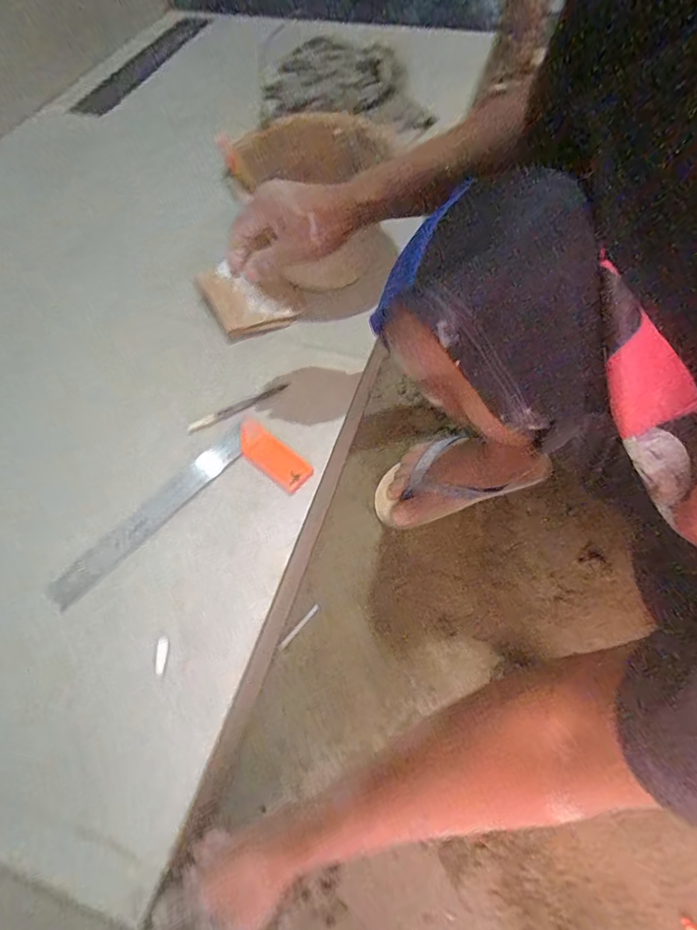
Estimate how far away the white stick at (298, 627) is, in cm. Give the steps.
Edge pixels: (318, 605), (278, 650)
Actual size ≈ 7.5 cm
Apparent size = sqrt((318 - 278)^2 + (650 - 605)^2) = 60 px
Focal length ≈ 460 px
Depth = focal length * actual size / apparent size = 460 * 7.5 / 60 = 57.5 cm
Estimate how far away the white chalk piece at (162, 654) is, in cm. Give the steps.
Edge pixels: (164, 637), (159, 677)
Actual size ≈ 4.2 cm
Apparent size = sqrt((164 - 159)^2 + (677 - 637)^2) = 40 px
Depth = focal length * actual size / apparent size = 460 * 4.2 / 40 = 48.3 cm
